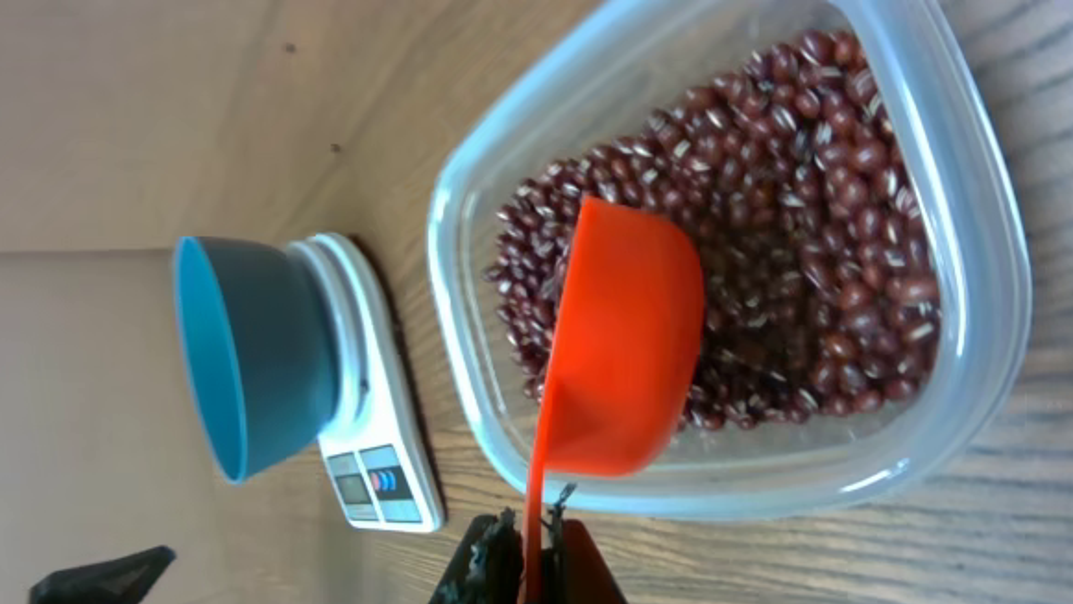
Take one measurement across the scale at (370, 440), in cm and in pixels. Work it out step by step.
Actual span ≈ 21.0 cm
Edge pixels: (316, 235), (395, 529)
Span in the image = sqrt((395 - 316)^2 + (529 - 235)^2) = 304 px
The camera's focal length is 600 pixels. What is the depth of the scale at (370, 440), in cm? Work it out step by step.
Depth = focal length * actual span / span in the image = 600 * 21.0 / 304 = 41.4 cm
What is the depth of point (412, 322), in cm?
38.6
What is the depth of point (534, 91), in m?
0.159
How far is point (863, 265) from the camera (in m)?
0.136
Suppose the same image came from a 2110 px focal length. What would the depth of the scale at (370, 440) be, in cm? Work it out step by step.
Depth = focal length * actual span / span in the image = 2110 * 21.0 / 304 = 145.8 cm
